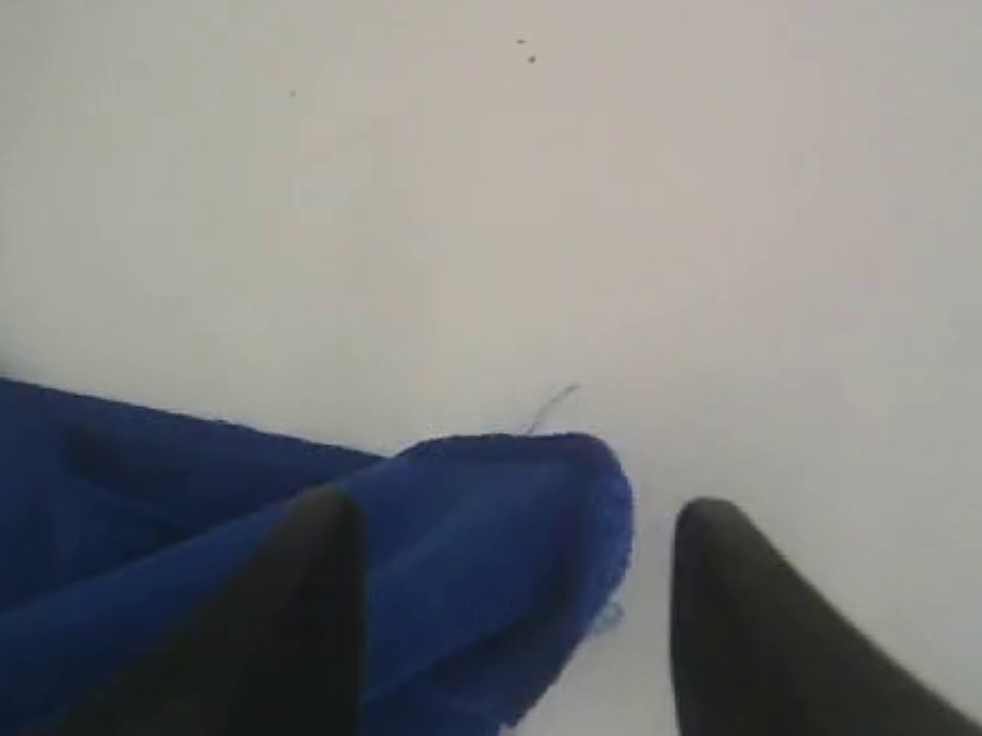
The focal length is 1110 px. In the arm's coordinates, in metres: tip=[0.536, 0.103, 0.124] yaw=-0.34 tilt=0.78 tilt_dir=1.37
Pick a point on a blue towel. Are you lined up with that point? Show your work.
Blue towel: pixel (3, 536)
Going straight down, the gripper lands at: (577, 672)
Gap right in the image ≈ -0.128 m
Gap up in the image ≈ 0.029 m
Image right, in the arm's axes = (cos(yaw), sin(yaw)) = (cos(-0.34), sin(-0.34)) = (0.943, -0.333)
Image up, in the arm's axes = (-sin(yaw), cos(yaw)) = (0.333, 0.943)
Move = gap right * image right + gap up * image up = -0.128 * (0.943, -0.333) + 0.029 * (0.333, 0.943) = (-0.111, 0.070) m
New position = tip + move = (0.536, 0.103) + (-0.111, 0.070) = (0.425, 0.173) m
Length of the move = sqrt((-0.111)^2 + 0.070^2) = 0.131 m
Lined up (within 0.02 m)? 0.131 >= 0.02, so no
